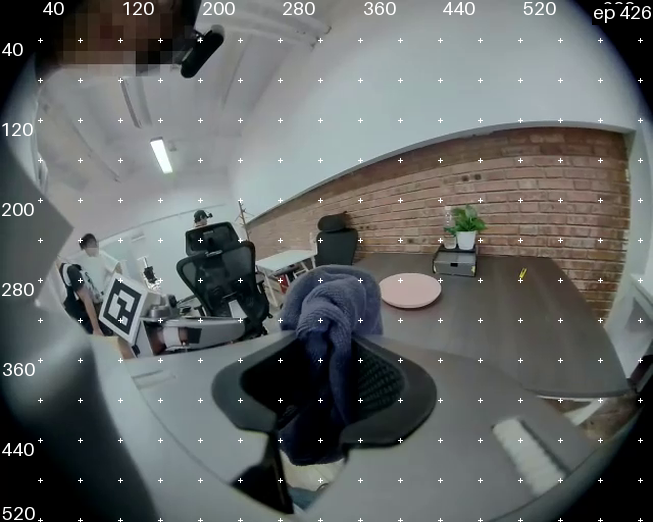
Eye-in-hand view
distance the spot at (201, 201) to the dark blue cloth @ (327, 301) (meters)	4.36
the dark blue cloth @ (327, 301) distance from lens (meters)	0.10
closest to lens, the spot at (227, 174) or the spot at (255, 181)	spot at (255, 181)
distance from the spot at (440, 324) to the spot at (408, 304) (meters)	0.12
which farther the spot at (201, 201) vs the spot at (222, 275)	spot at (201, 201)
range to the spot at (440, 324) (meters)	0.37
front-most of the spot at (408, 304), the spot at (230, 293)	spot at (408, 304)
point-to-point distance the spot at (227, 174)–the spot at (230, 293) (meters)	3.87
